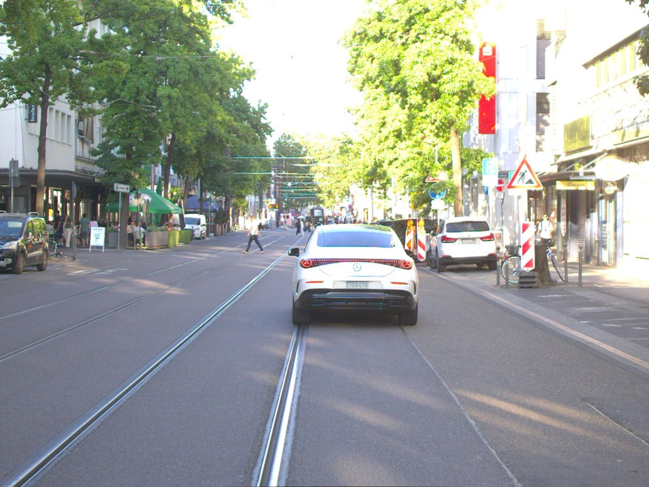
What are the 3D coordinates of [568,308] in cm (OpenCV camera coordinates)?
(436, 115, 2483)

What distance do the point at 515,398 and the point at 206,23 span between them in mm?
59140

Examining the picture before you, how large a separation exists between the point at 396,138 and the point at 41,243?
3205 cm

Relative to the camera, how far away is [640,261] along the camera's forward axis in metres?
41.2

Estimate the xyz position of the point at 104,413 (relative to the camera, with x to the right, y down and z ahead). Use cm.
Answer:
(-174, 133, 1100)

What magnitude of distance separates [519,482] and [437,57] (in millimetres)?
41785

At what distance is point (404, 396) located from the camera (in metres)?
12.1

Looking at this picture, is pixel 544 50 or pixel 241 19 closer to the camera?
pixel 544 50

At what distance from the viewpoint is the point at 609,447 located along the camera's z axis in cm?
961

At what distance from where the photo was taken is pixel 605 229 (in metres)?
46.4

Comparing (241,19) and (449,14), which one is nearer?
(449,14)

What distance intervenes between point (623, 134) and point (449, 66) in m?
10.2

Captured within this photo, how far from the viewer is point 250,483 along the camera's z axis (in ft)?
26.7

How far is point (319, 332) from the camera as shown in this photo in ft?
60.5

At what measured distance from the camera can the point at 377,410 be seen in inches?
436

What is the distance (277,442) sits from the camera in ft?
31.6

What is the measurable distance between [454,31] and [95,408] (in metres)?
40.2

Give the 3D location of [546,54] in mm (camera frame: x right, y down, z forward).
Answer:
(10435, -8809, 65237)

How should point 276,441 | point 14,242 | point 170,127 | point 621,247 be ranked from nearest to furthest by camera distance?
point 276,441, point 14,242, point 621,247, point 170,127

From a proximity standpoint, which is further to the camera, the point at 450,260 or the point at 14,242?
the point at 450,260

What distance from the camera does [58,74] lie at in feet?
167

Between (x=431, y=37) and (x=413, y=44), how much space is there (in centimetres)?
106

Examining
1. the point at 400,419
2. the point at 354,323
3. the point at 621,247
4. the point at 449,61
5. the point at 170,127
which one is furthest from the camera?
the point at 170,127
